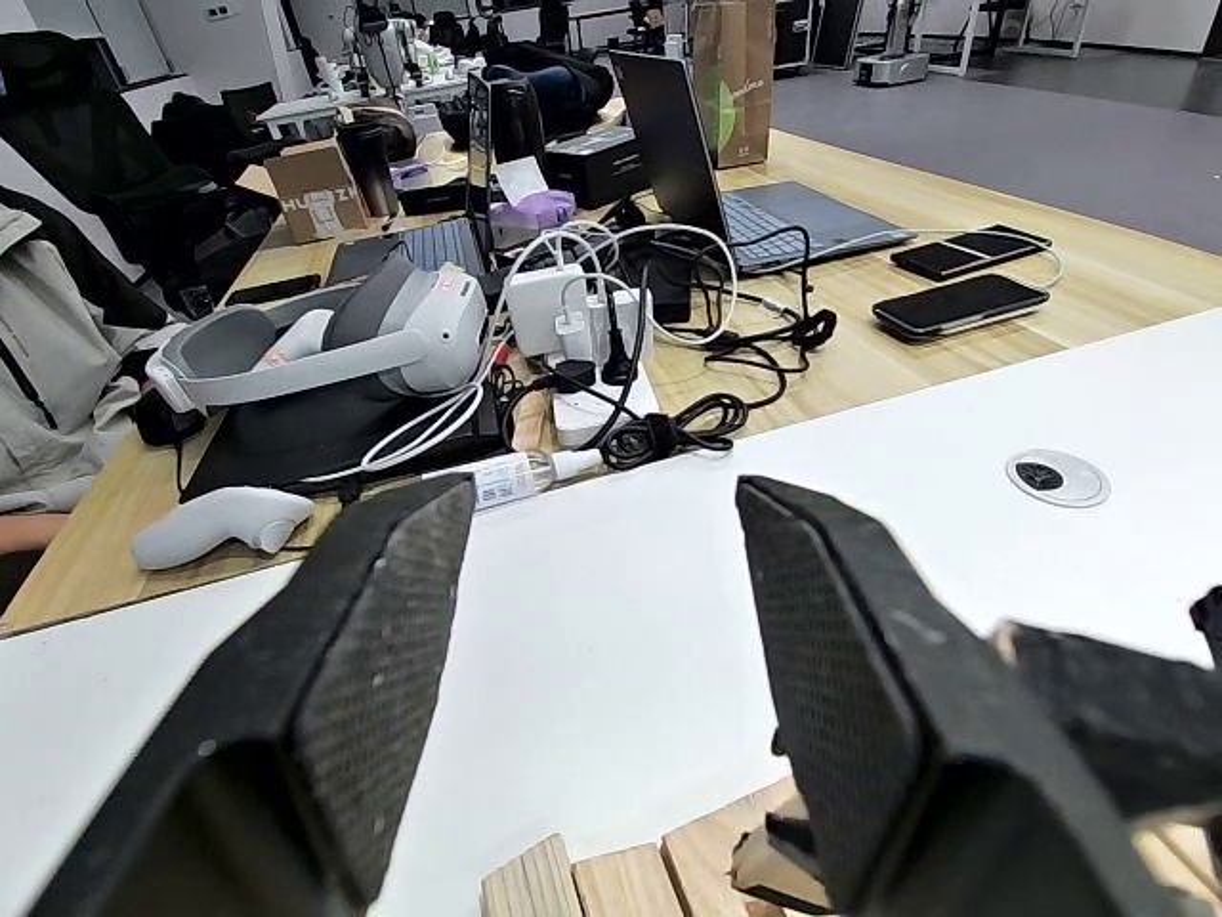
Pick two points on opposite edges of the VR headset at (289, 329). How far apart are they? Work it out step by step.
Actual size: about 29.4 cm
Edge pixels: (172, 338), (486, 316)
Size in the image = sqrt((486 - 172)^2 + (338 - 316)^2) = 315 px
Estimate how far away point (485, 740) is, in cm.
30.2
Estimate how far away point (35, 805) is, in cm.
30.3
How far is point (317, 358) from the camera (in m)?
0.47
